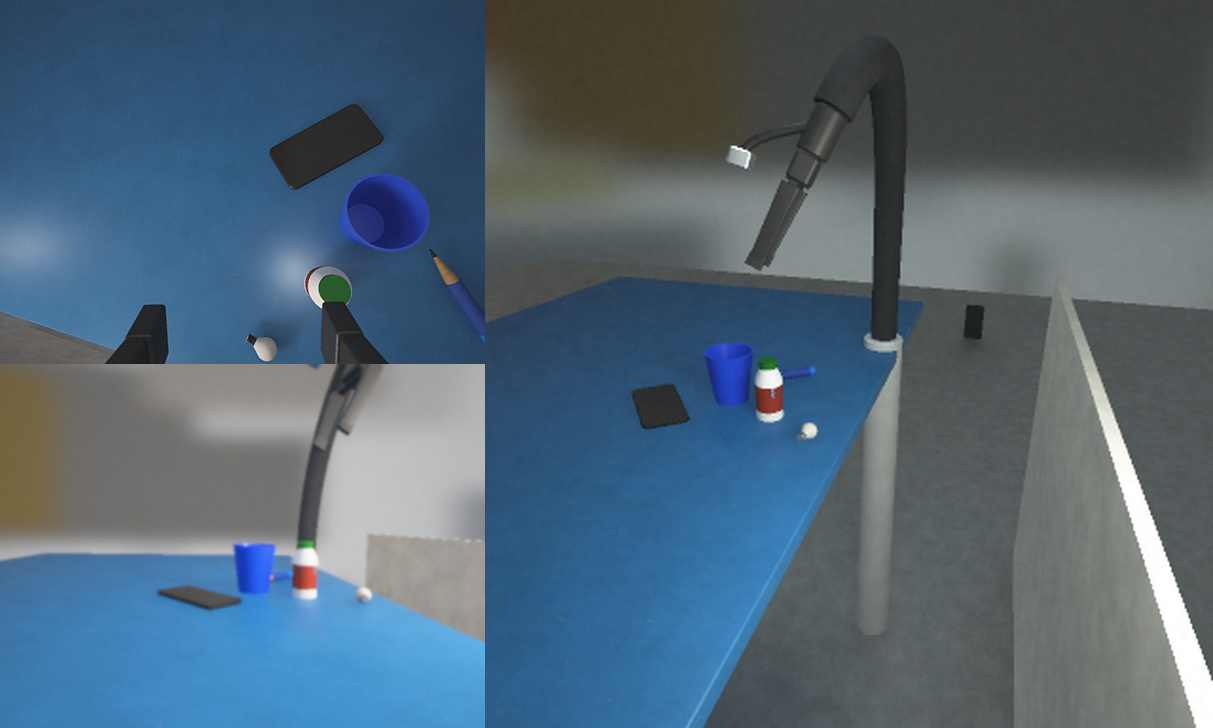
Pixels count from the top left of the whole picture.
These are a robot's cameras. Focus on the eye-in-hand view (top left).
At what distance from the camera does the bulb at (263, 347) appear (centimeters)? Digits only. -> 33.8
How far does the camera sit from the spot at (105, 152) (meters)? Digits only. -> 0.481
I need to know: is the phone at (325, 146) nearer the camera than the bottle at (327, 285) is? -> No
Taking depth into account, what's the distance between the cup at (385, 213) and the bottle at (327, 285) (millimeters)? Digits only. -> 156
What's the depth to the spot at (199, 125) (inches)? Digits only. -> 18.5
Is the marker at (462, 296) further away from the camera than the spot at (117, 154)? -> No
